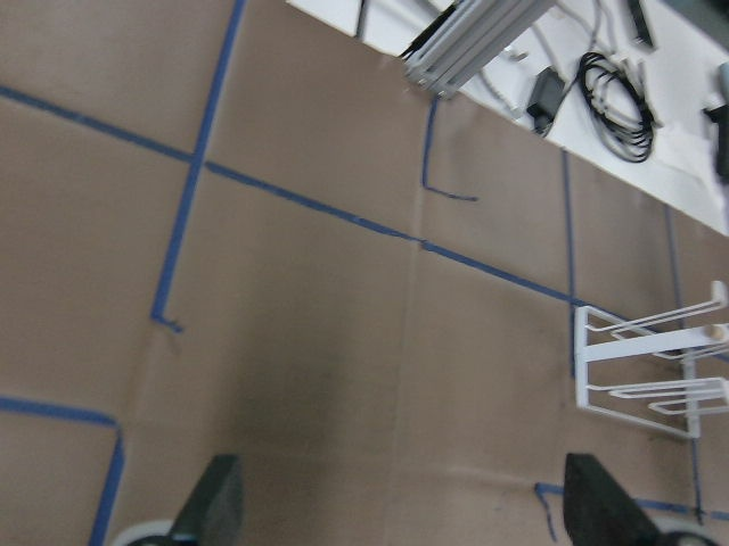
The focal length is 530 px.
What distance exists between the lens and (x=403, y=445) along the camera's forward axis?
51.3 cm

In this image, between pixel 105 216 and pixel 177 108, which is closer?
pixel 105 216

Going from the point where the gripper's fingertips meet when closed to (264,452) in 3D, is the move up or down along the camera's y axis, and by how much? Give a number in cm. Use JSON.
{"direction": "down", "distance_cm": 9.2}

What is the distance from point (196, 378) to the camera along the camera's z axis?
1.426 ft

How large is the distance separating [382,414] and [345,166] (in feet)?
0.853

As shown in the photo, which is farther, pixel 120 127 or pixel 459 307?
pixel 459 307

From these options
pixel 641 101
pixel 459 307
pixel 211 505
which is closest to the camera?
pixel 211 505

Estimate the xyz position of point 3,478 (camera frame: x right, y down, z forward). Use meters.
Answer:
(-0.247, 0.138, 0.357)

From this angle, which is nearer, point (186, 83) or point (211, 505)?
point (211, 505)

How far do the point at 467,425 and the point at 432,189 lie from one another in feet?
0.882

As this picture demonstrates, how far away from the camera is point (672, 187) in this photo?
1.044 metres

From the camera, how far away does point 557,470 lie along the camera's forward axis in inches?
23.69

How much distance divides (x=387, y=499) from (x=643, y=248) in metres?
0.564

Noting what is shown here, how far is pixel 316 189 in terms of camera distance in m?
0.540

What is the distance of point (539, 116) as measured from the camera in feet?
2.836

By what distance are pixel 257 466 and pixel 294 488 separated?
0.038 metres

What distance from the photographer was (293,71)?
564 millimetres

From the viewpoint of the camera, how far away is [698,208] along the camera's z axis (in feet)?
3.513

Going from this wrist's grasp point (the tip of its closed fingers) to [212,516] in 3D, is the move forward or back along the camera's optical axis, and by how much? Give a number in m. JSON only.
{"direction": "back", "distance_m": 0.042}

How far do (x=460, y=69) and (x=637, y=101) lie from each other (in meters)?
0.625

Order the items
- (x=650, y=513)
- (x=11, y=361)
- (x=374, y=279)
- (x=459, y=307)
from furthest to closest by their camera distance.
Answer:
(x=650, y=513) > (x=459, y=307) > (x=374, y=279) > (x=11, y=361)

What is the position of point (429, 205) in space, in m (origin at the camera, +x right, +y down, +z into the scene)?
(0.072, -0.081, 0.611)

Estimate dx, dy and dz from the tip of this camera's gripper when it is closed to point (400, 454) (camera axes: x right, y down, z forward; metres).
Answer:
(0.019, 0.115, 0.349)

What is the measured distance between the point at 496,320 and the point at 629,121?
2.124 ft

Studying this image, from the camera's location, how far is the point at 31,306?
1.280 feet

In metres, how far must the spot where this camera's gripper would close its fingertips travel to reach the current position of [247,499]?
0.317

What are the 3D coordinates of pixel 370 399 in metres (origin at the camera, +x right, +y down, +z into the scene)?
(0.003, 0.120, 0.508)
